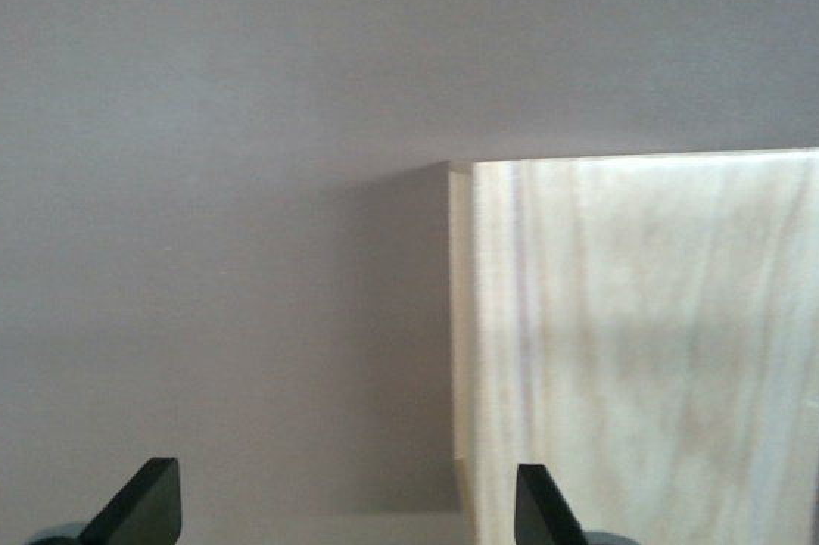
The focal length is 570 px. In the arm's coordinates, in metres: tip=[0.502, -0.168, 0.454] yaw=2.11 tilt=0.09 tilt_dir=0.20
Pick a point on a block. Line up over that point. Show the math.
Block: pixel (647, 302)
Spot straight below the gripper: (387, 265)
Offset right in the picture ≈ 0.190 m
Offset up in the picture ≈ 0.002 m
Picture right, in the arm's axes = (cos(yaw), sin(yaw)) = (cos(2.11), sin(2.11)) = (-0.513, 0.858)
Picture up, in the arm's axes = (-sin(yaw), cos(yaw)) = (-0.858, -0.513)
Move = offset right × picture right + offset up × picture up = 0.190 × (-0.513, 0.858) + 0.002 × (-0.858, -0.513) = (-0.099, 0.162) m
Target = tip + move = (0.502, -0.168) + (-0.099, 0.162) = (0.403, -0.006) m
Distance to move = √((-0.099)² + 0.162²) = 0.190 m
Lined up to begin with (within 0.02 m)? 0.190 ≥ 0.02, so no
